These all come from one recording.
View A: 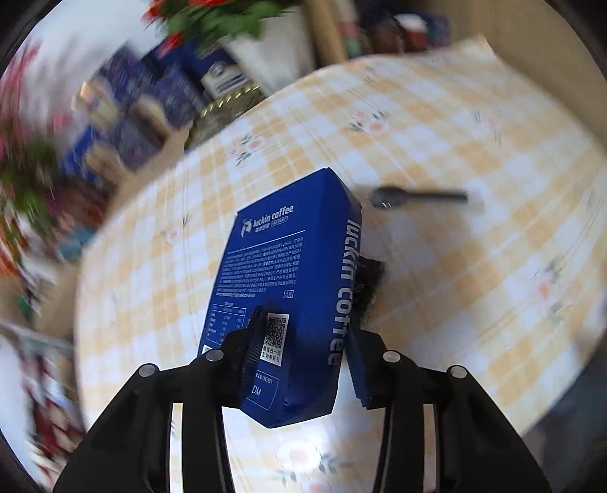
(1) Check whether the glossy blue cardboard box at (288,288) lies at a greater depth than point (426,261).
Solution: Nope.
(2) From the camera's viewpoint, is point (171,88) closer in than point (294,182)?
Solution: Nope.
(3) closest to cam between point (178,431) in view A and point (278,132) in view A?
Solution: point (178,431) in view A
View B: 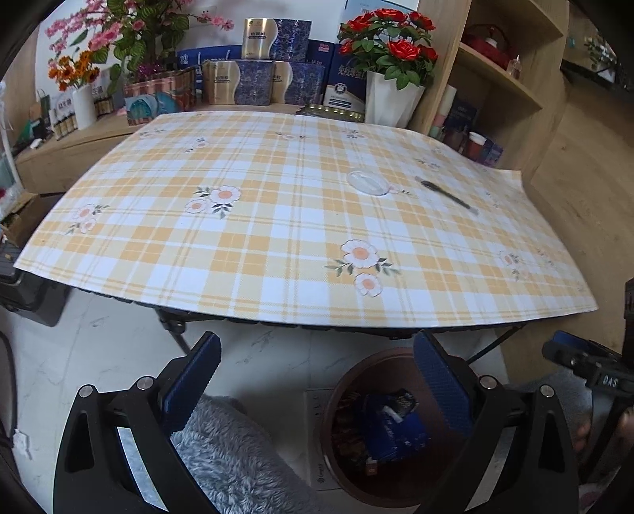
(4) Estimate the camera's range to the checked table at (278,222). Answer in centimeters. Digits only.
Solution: 25.5
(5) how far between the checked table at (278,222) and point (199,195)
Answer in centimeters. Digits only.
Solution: 10.9
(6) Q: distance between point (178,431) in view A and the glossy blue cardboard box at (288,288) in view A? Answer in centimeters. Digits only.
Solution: 23.1
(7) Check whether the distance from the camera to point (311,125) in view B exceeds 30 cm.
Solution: Yep.
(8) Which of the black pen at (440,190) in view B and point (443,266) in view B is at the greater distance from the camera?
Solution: black pen at (440,190) in view B
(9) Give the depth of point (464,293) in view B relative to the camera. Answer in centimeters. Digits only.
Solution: 23.6
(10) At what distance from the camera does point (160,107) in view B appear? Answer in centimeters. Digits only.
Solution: 50.2
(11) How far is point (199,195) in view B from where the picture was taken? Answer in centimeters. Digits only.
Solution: 26.5
